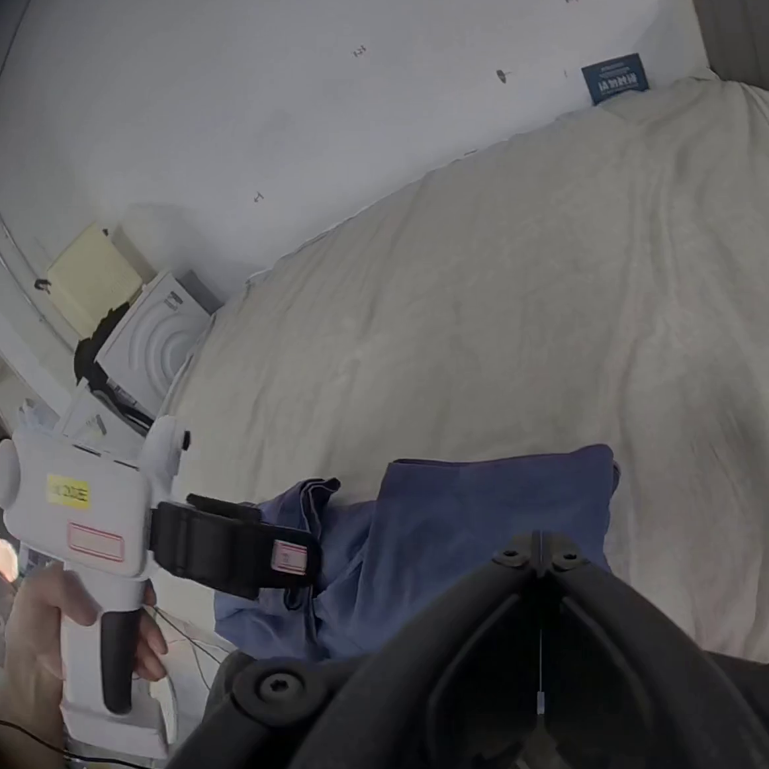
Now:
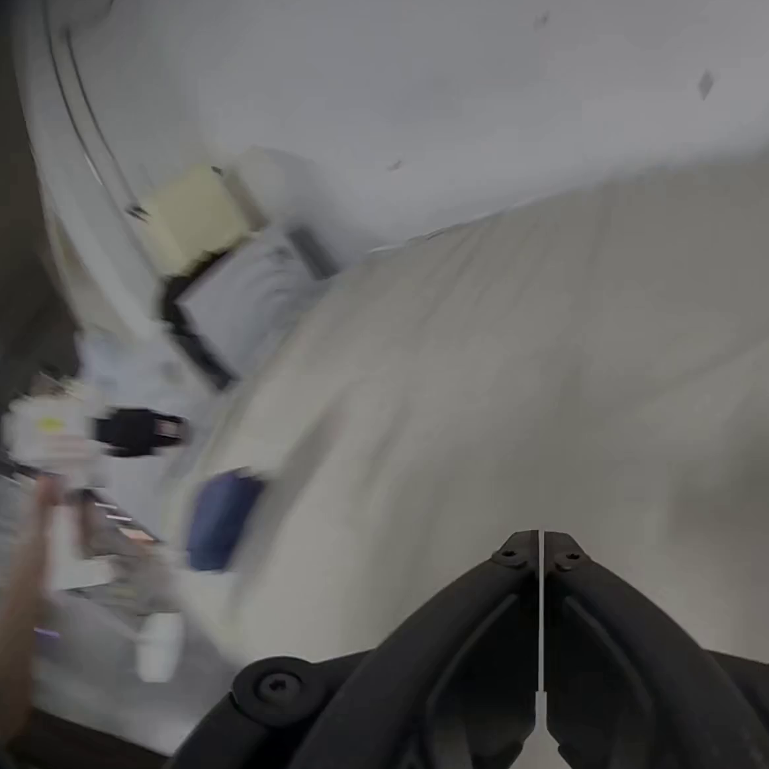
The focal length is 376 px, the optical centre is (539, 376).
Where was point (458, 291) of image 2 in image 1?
[309, 284]
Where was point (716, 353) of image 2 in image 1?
[463, 262]
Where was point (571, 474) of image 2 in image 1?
[362, 365]
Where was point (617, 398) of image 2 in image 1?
[395, 310]
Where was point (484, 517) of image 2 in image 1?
[311, 410]
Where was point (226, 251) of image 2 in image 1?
[126, 305]
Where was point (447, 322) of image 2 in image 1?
[299, 307]
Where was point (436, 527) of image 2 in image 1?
[284, 430]
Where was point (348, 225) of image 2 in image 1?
[227, 261]
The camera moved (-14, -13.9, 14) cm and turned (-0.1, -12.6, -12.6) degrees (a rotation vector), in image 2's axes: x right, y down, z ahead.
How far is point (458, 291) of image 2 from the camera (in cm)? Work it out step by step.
In image 1: (309, 284)
Lens distortion: too large to triangulate
Estimated depth ~ 68.5 cm
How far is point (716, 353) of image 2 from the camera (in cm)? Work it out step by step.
In image 1: (463, 262)
Lens distortion: too large to triangulate
Estimated depth ~ 36.1 cm
